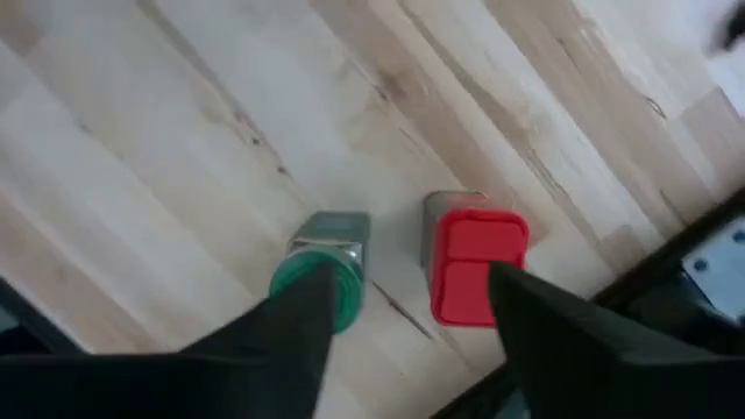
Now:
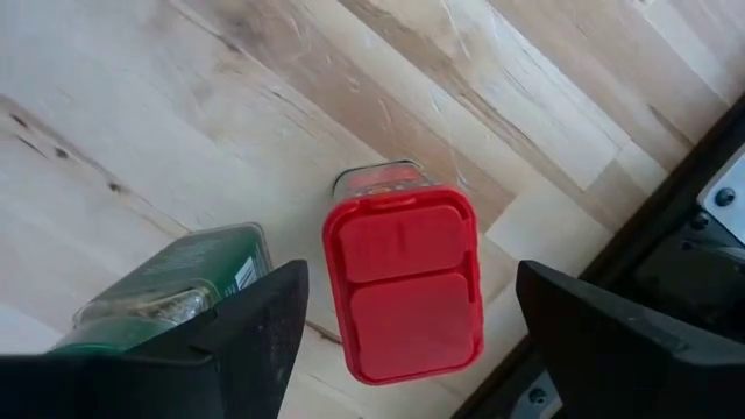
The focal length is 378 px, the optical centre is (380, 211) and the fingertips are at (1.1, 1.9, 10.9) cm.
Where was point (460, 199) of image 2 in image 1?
[523, 223]
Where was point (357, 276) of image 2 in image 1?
[455, 254]
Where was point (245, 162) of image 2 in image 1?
[369, 171]
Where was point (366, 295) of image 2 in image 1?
[456, 266]
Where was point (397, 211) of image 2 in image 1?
[486, 221]
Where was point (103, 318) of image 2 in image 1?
[313, 243]
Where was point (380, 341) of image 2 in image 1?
[456, 297]
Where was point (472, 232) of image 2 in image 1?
[525, 244]
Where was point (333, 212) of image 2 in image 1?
[447, 214]
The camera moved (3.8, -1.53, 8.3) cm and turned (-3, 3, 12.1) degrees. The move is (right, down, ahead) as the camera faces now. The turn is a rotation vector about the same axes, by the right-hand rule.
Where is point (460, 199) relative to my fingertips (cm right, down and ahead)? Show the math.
Match in image 1: (523, 223)
Lens distortion: small
Without the rotation = (523, 223) rotated by (3, -3, -12.1) degrees = (498, 176)
Parallax in x = 498 − 460 = 38 px
Pixels from centre = 498 − 380 = 118 px
Depth = (focal length × move right − pixels from centre × move ahead) ÷ parallax = (378 × 3.8 − 118 × 8.3) ÷ 38 = (1436.4 − 979.4) ÷ 38 = 457 ÷ 38 = 12.0 cm
Right of the camera = (x − centre x) × depth ÷ focal length = (460 − 380) × 12.0 ÷ 378 = 2.5 cm
Down from the camera = (y − centre y) × depth ÷ focal length = (199 − 211) × 12.0 ÷ 378 = -0.4 cm
From the fingertips = (right, down, depth) − fingertips = (2.5, -0.4, 12.0) − (1.1, 1.9, 10.9) = (1.4, -2.3, 1.1) cm
Is that point where the fingertips would close? no
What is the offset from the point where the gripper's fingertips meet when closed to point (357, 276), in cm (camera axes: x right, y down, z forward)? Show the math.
Match in image 1: (455, 254)
Lens distortion: small
Without the rotation = (455, 254) rotated by (3, -3, -12.1) degrees = (440, 220)
Parallax in x = 440 − 357 = 83 px
Pixels from centre = 440 − 380 = 60 px
Depth = (focal length × move right − pixels from centre × move ahead) ÷ parallax = (378 × 3.8 − 60 × 8.3) ÷ 83 = (1436.4 − 498) ÷ 83 = 938.4 ÷ 83 = 11.3 cm
Right of the camera = (x − centre x) × depth ÷ focal length = (357 − 380) × 11.3 ÷ 378 = -0.7 cm
Down from the camera = (y − centre y) × depth ÷ focal length = (276 − 211) × 11.3 ÷ 378 = 1.9 cm
From the fingertips = (right, down, depth) − fingertips = (-0.7, 1.9, 11.3) − (1.1, 1.9, 10.9) = (-1.8, 0.0, 0.4) cm
Is that point where the fingertips would close? yes
